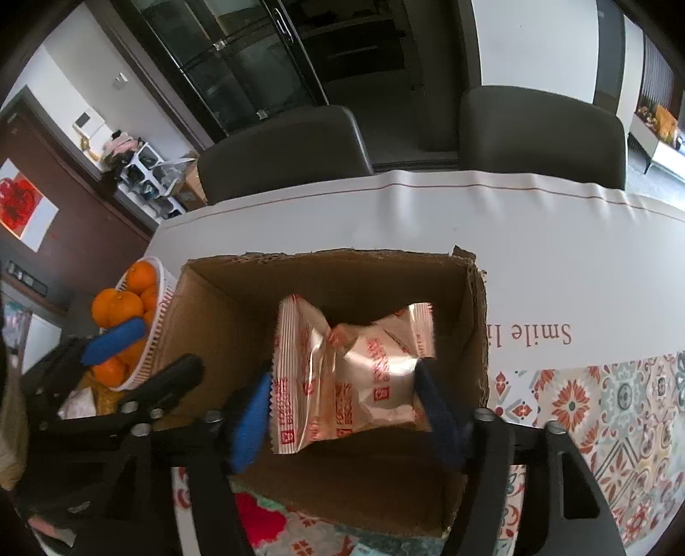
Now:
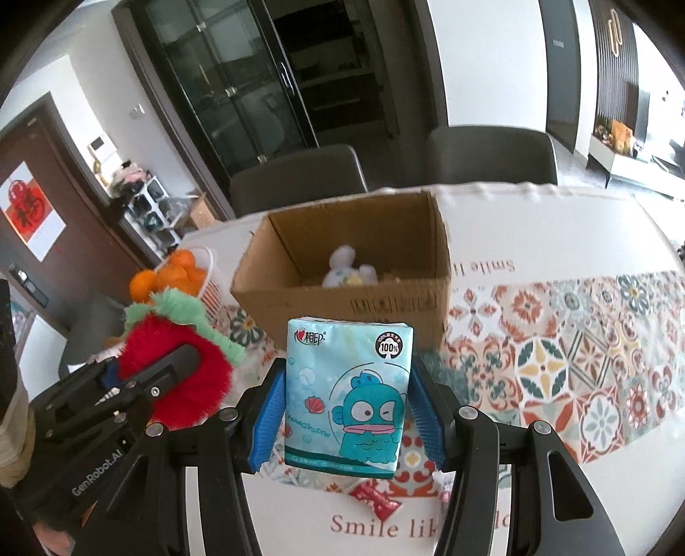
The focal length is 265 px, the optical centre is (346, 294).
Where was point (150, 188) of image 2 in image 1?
[143, 156]
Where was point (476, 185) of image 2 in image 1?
[528, 179]
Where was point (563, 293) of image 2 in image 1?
[619, 384]
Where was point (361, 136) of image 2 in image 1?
[380, 88]
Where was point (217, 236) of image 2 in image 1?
[188, 229]
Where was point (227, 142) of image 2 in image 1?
[226, 97]
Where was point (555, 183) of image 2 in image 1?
[623, 187]
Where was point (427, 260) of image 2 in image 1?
[449, 330]
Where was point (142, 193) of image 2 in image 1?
[134, 163]
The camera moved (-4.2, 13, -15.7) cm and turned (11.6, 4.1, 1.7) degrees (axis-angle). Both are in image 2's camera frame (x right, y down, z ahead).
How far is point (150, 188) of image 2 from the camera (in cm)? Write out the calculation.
In image 1: (143, 156)
Lens distortion: too large to triangulate
Depth by eye ≈ 134.3 cm
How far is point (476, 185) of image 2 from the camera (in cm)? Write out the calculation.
In image 1: (528, 179)
Lens distortion: too large to triangulate
Depth by eye ≈ 51.6 cm
